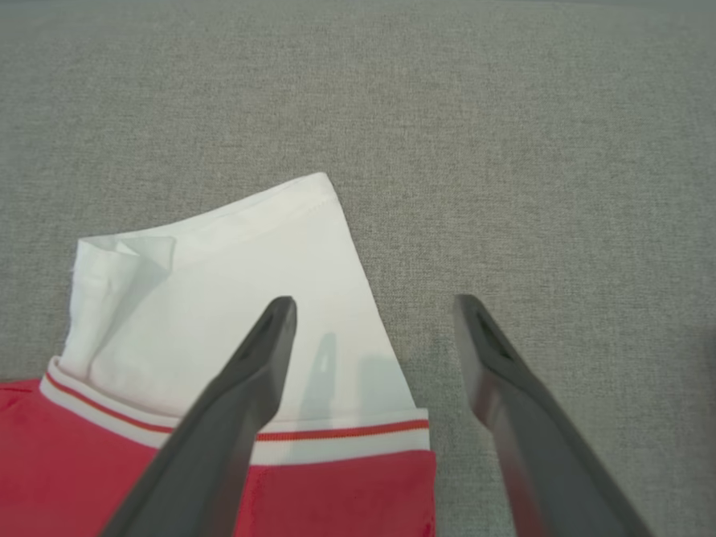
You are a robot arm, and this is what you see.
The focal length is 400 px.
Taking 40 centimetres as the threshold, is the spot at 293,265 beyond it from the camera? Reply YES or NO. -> NO.
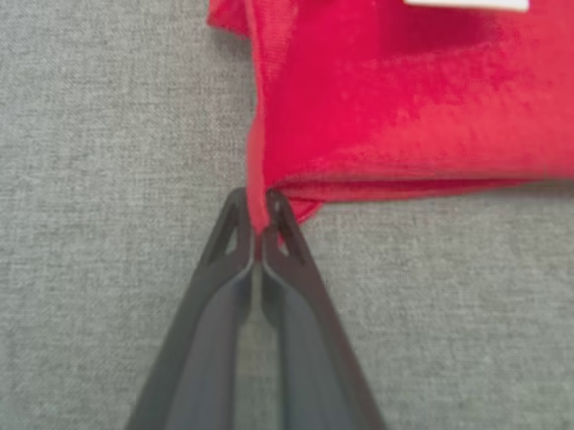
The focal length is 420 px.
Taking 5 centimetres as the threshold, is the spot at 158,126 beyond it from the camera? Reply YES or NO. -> YES.
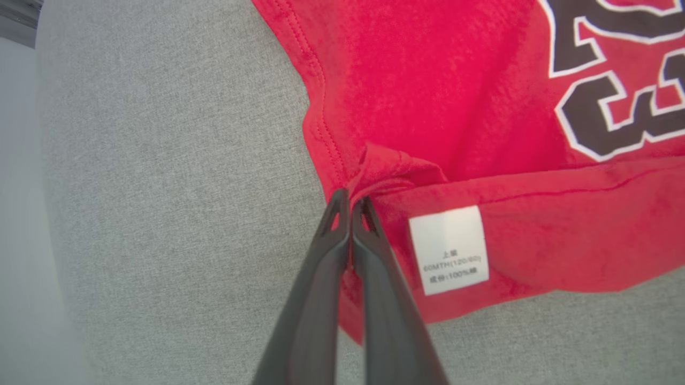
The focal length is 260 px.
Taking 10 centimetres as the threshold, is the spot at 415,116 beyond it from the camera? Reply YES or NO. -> YES.
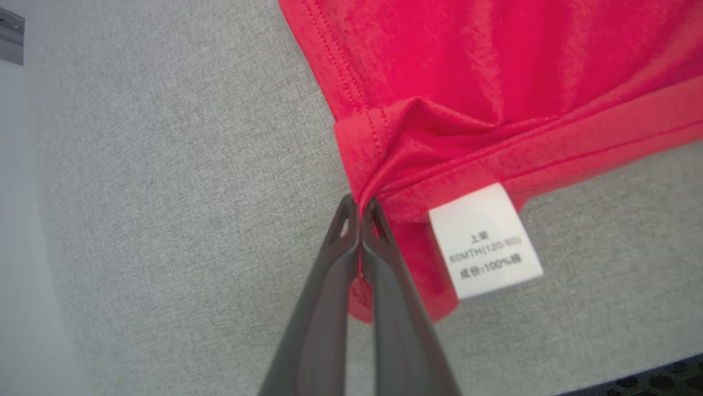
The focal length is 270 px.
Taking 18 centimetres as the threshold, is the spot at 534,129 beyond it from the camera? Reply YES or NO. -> NO.
